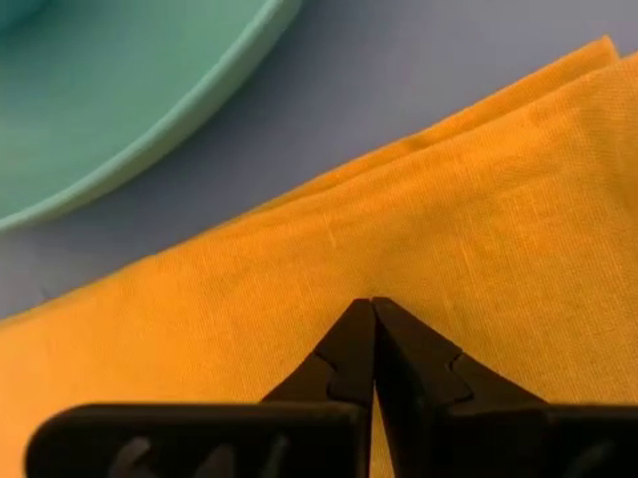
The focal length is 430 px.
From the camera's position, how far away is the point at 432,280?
0.101m

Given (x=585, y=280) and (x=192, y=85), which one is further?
(x=192, y=85)

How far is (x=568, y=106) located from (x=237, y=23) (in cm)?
8.5

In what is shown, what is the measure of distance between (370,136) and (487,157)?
0.094 ft

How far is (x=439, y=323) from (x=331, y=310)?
1.03 inches

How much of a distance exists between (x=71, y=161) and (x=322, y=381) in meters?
0.106

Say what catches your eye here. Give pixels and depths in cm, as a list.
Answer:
- napkin [538, 239]: 9.6 cm

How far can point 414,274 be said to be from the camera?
10.2cm

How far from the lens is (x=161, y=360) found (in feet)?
0.387

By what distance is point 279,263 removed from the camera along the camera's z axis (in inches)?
4.37

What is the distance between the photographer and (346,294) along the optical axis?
10.6 cm

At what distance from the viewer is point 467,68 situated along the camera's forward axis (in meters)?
0.103

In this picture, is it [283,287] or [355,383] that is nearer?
[355,383]

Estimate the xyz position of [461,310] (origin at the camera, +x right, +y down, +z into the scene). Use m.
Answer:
(0.033, 0.017, 0.099)

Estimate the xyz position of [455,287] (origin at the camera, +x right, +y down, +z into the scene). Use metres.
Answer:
(0.032, 0.011, 0.100)

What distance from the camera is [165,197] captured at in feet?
0.403

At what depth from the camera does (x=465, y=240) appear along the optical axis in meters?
0.100
